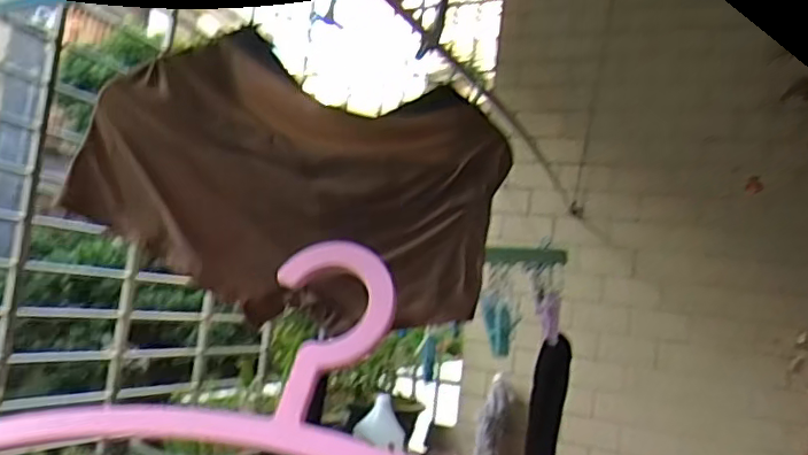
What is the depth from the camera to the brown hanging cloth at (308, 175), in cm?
59.5
